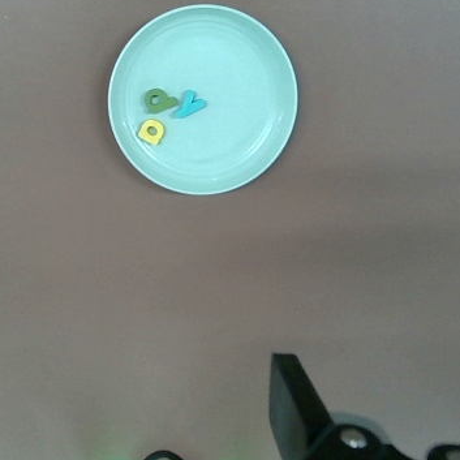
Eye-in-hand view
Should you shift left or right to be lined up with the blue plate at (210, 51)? Right, as far as I can tell.
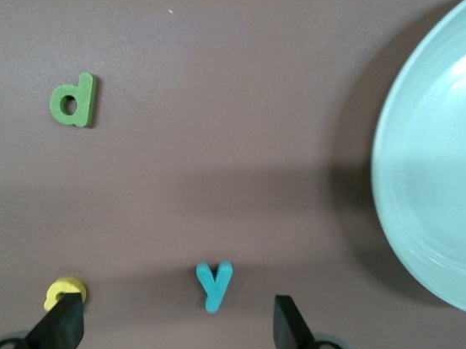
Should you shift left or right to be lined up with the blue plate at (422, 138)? Right, as far as I can tell.
